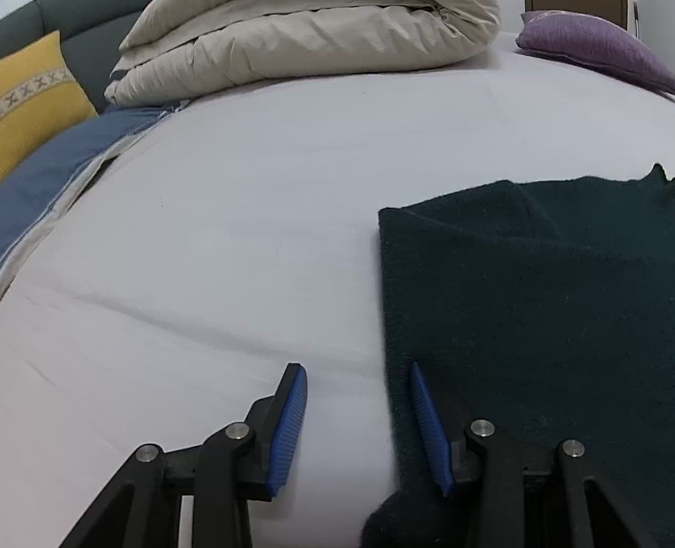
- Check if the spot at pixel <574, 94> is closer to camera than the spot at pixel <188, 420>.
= no
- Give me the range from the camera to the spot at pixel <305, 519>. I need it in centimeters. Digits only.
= 8.1
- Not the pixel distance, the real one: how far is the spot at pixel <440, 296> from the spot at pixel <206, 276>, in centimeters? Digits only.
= 12.5
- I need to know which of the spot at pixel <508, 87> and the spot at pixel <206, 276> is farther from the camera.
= spot at pixel <508, 87>
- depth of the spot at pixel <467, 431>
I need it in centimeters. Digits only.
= 7.0
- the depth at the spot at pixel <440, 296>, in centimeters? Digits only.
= 12.3
